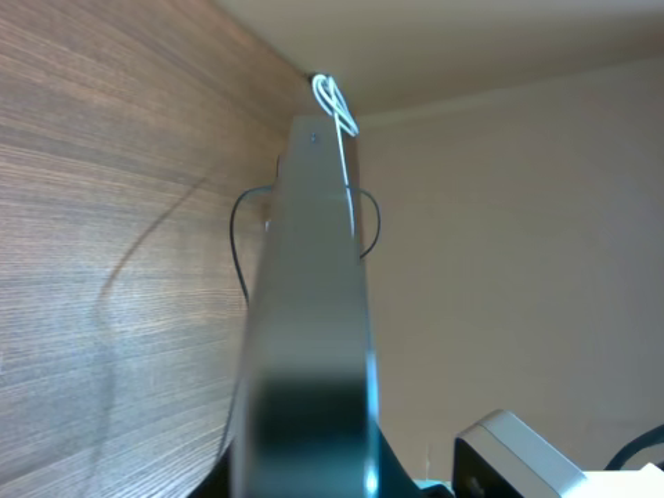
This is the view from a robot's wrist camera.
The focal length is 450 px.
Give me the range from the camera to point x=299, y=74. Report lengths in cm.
around 75.3 cm
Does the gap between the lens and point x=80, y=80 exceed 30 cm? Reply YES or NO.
YES
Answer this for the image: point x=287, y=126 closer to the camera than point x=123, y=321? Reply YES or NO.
NO
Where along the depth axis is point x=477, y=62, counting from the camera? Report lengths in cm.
around 78.1 cm
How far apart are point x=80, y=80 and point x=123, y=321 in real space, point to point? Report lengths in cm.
around 20.9 cm
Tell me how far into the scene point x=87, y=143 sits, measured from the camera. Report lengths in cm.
around 36.9 cm
